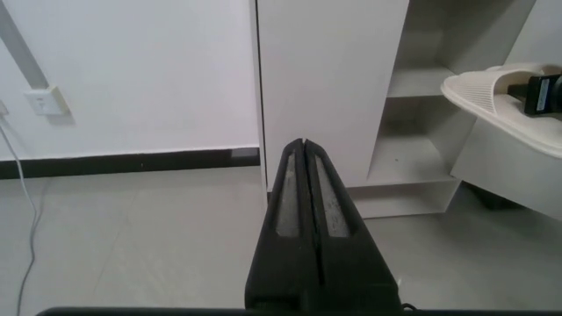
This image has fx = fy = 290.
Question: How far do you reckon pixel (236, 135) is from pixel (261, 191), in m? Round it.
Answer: Approx. 0.16 metres

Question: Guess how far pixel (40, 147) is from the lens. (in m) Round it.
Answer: Approx. 0.71 metres

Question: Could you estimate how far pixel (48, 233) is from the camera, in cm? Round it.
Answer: Approx. 64 centimetres

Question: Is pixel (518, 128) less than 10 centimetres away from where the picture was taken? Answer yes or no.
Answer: No

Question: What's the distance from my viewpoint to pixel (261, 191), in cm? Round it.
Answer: Approx. 73 centimetres

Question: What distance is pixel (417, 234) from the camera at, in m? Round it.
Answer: Approx. 0.64 metres

